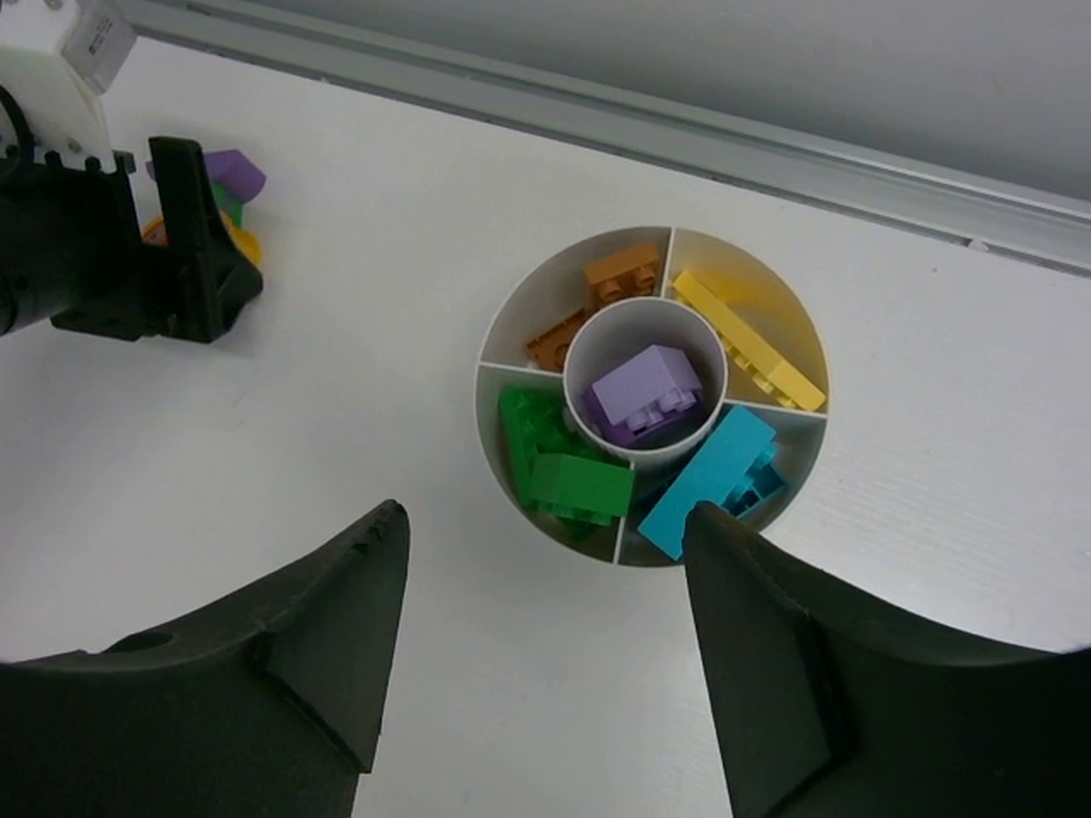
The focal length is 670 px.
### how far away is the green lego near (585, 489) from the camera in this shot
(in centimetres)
Somewhere near 26.0 cm.

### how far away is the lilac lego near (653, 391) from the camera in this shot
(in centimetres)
Somewhere near 26.2 cm.

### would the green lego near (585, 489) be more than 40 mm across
no

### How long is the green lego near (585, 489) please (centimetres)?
Roughly 4.1 cm.

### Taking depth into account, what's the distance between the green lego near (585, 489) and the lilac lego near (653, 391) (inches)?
Estimated: 1.8 in.

